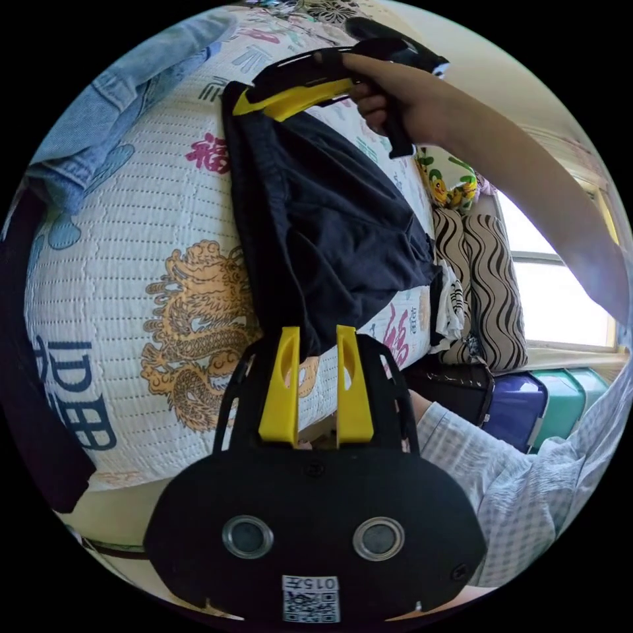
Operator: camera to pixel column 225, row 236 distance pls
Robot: Somewhere near 4.9 inches.
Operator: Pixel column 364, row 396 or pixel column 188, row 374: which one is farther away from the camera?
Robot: My answer is pixel column 188, row 374.
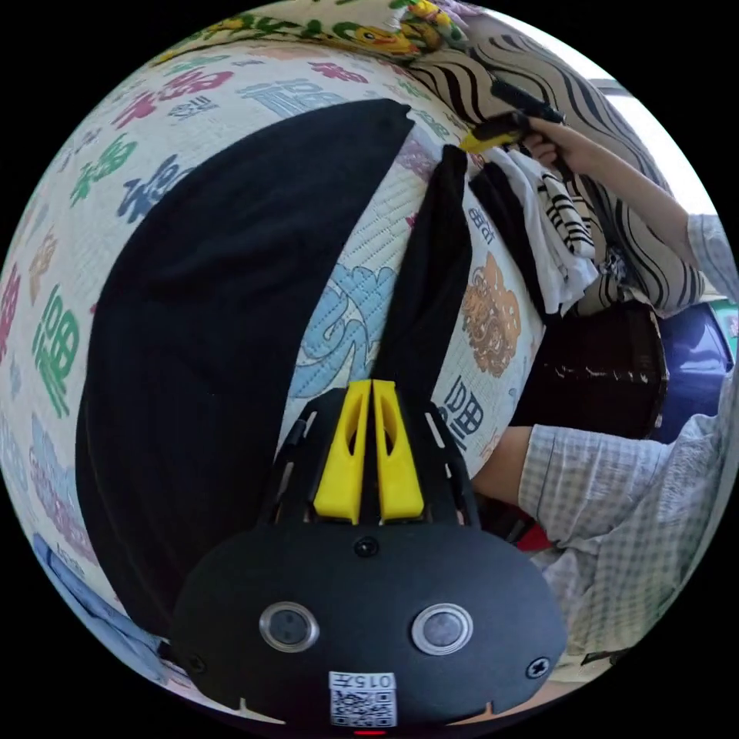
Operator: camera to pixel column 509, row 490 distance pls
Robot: Somewhere near 11.1 inches.
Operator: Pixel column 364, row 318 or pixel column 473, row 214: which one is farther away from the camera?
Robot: My answer is pixel column 473, row 214.
